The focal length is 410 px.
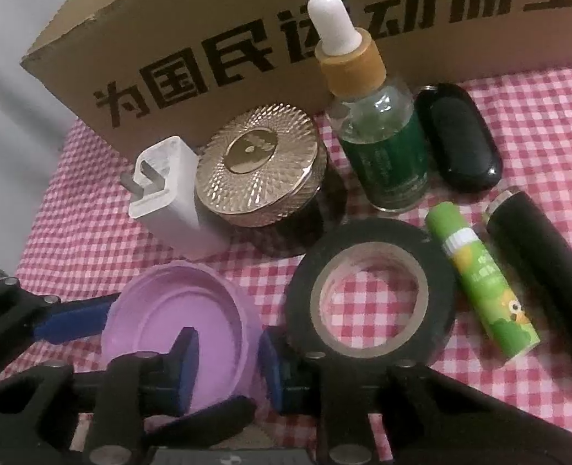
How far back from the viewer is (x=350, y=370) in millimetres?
92

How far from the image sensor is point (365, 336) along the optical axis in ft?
0.514

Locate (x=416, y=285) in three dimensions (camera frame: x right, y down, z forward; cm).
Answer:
(5.0, 2.0, 14.9)

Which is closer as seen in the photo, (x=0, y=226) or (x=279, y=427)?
(x=279, y=427)

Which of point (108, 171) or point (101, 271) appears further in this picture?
point (108, 171)

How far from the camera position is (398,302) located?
0.516 feet

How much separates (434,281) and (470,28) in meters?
0.122

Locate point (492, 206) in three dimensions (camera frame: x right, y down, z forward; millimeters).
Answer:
(81, -10, 146)

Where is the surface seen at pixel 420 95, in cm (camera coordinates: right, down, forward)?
(6.8, -6.7, 18.8)

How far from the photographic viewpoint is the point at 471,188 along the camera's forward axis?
6.28 inches

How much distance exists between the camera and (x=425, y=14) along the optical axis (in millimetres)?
163

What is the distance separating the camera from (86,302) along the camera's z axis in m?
0.171

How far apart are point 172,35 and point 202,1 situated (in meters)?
0.025

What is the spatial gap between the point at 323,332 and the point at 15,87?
1259mm

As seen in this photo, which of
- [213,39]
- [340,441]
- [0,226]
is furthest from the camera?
[0,226]

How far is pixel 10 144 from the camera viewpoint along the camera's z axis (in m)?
0.993

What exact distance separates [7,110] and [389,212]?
1224 mm

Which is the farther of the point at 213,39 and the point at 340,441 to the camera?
the point at 213,39

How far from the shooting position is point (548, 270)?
0.124 m

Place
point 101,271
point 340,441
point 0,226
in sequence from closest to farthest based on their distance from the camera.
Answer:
point 340,441, point 101,271, point 0,226

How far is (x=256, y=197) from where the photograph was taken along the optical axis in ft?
0.530

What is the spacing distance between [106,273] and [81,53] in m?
0.134

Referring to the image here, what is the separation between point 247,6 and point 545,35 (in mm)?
151
